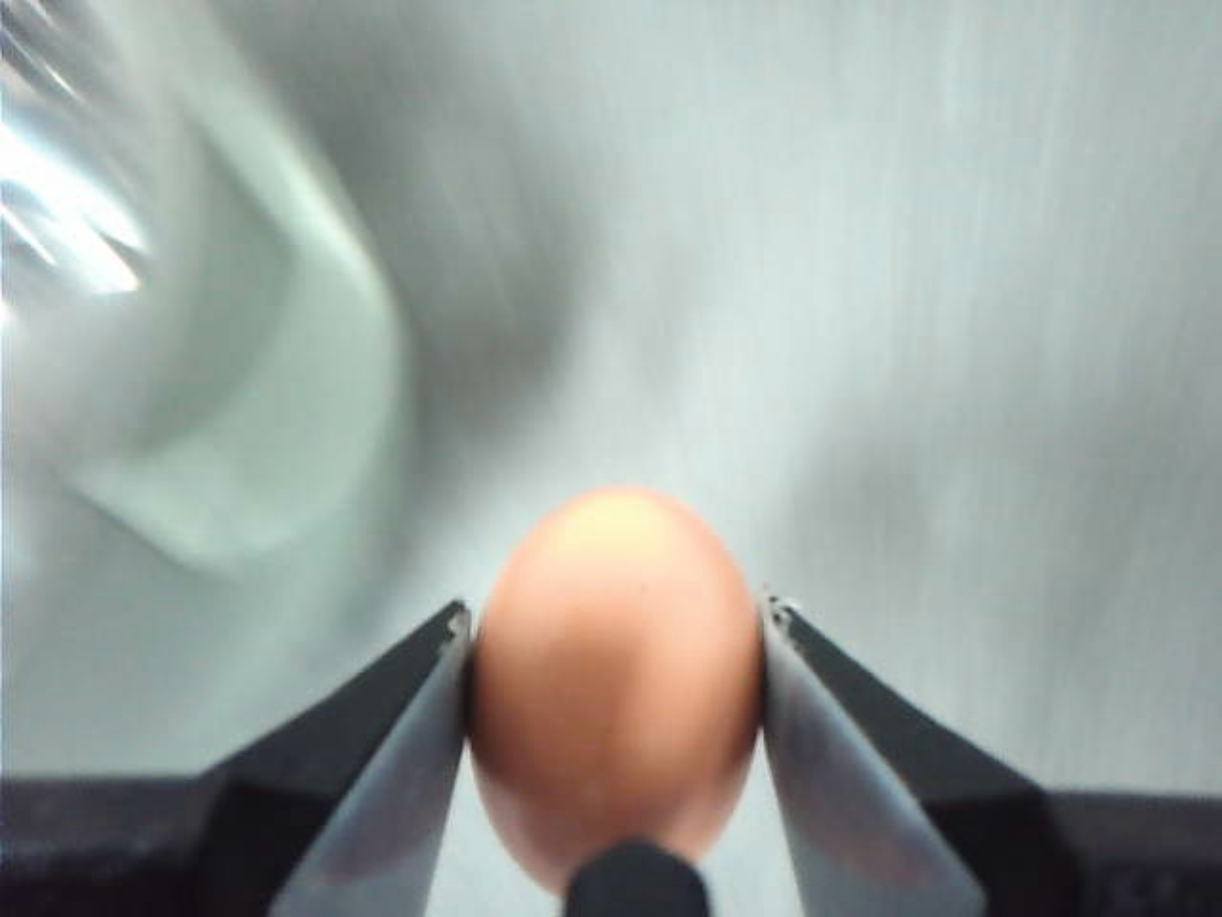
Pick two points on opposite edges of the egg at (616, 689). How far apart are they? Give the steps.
True span ≈ 4.0 cm
Edge pixels: (470, 689), (760, 689)
Apparent span = 760 - 470 = 290 px
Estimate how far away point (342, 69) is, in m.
0.31
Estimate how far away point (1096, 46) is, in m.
0.28
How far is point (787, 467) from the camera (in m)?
0.26
